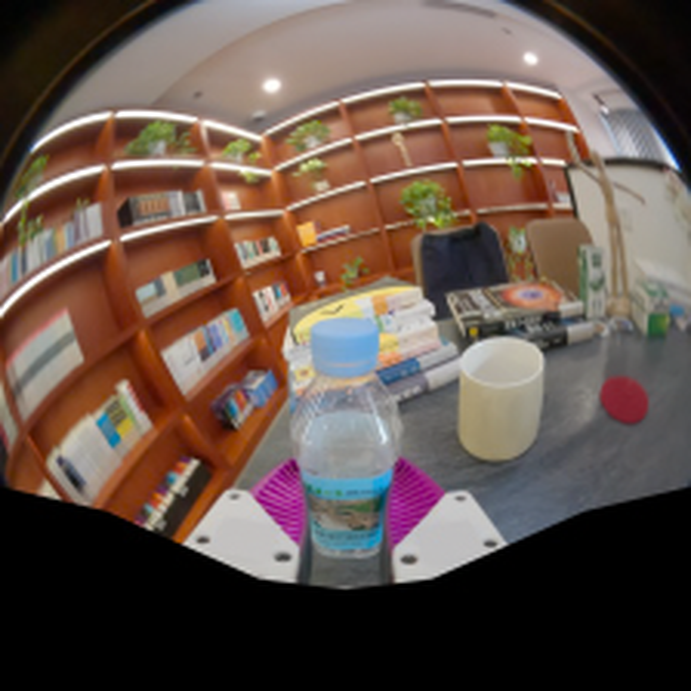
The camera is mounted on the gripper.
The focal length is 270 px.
which nearer the cream cup seen at [501, 396] vs the spot at pixel [547, 411]: the cream cup seen at [501, 396]
depth of the spot at pixel [442, 174]: 1877 millimetres
depth reading for the spot at pixel [559, 313]: 321 millimetres
the cream cup seen at [501, 396] to the spot at pixel [547, 411] straight line: 120 millimetres
nearest to cam (the spot at pixel [192, 362]|the spot at pixel [198, 488]): the spot at pixel [198, 488]
